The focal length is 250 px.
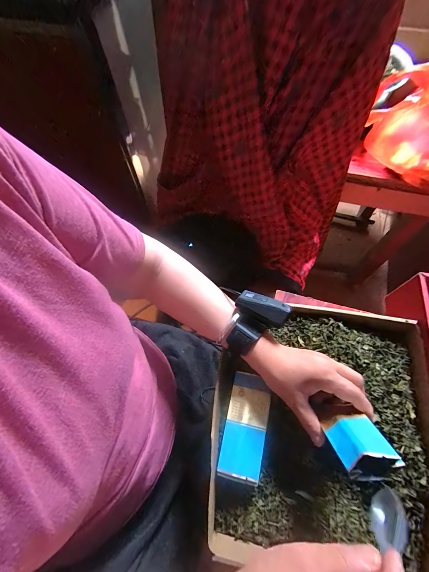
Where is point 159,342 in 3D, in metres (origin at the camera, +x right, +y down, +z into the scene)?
(-0.112, 0.119, 0.496)

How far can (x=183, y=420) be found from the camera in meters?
0.46

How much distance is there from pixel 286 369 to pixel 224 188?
49.4 centimetres

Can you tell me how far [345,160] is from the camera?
622 millimetres

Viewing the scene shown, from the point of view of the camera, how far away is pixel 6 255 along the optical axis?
0.19m

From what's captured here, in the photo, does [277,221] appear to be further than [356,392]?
Yes

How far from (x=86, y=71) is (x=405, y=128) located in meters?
0.94

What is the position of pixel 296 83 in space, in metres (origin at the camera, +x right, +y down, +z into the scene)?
(0.150, -0.366, 0.479)

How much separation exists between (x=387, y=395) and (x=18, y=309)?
16.99 inches

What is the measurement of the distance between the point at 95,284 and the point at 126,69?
4.639ft

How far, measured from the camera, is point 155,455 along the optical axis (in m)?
0.37

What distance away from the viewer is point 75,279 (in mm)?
229

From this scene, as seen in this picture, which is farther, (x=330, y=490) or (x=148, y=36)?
(x=148, y=36)

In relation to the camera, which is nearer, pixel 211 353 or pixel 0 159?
pixel 0 159

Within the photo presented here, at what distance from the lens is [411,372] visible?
0.36 metres

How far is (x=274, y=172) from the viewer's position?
561mm

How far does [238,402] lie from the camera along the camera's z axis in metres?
0.34

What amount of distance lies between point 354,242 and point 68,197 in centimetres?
140.1

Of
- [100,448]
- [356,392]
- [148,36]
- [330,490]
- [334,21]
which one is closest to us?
[100,448]

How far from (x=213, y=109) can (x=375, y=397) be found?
60.5 centimetres

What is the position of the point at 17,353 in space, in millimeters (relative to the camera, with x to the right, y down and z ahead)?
(-150, 53, 188)

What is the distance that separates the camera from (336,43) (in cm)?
48.0

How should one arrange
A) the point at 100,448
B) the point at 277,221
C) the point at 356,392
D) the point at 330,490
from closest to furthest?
the point at 100,448, the point at 356,392, the point at 330,490, the point at 277,221
